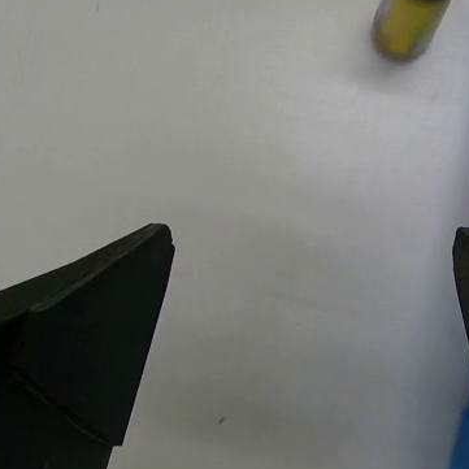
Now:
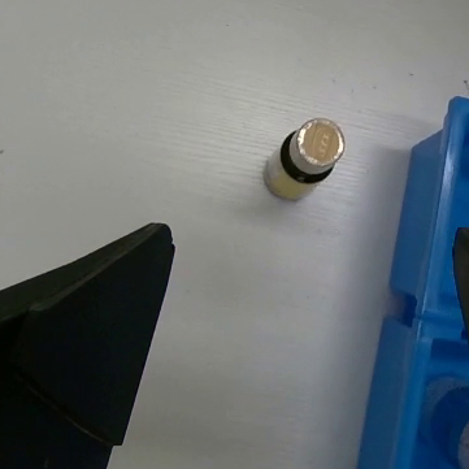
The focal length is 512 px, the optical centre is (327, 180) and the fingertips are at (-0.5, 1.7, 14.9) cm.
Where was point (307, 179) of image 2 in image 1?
out of view
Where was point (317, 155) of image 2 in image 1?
out of view
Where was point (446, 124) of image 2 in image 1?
out of view
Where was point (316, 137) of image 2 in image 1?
out of view
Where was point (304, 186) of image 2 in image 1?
[423, 14]
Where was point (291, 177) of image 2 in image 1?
out of view
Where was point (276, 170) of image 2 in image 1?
[389, 1]
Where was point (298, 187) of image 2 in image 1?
[415, 20]
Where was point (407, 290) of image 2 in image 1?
out of view
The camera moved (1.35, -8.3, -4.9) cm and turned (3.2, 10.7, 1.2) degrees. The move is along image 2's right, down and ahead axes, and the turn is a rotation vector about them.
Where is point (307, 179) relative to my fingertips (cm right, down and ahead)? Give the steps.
In image 1: out of view, so can't triangulate
Depth ≈ 32.9 cm
Right of the camera = (x - centre x) * depth / focal length = (307 - 327) * 32.9 / 512 = -1.3 cm
Down from the camera = (y - centre y) * depth / focal length = (179 - 180) * 32.9 / 512 = -0.1 cm
From the fingertips = (right, down, depth) - fingertips = (-1.3, -0.1, 32.9) - (-0.5, 1.7, 14.9) = (-0.8, -1.8, 18.0) cm
Would closing now pinch that exact spot? no
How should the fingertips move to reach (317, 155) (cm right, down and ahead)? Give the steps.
In image 1: out of view, so can't triangulate
Depth ≈ 28.7 cm
Right of the camera = (x - centre x) * depth / focal length = (317 - 327) * 28.7 / 512 = -0.6 cm
Down from the camera = (y - centre y) * depth / focal length = (155 - 180) * 28.7 / 512 = -1.4 cm
From the fingertips = (right, down, depth) - fingertips = (-0.6, -1.4, 28.7) - (-0.5, 1.7, 14.9) = (-0.1, -3.1, 13.8) cm
Would closing now pinch that exact spot? no
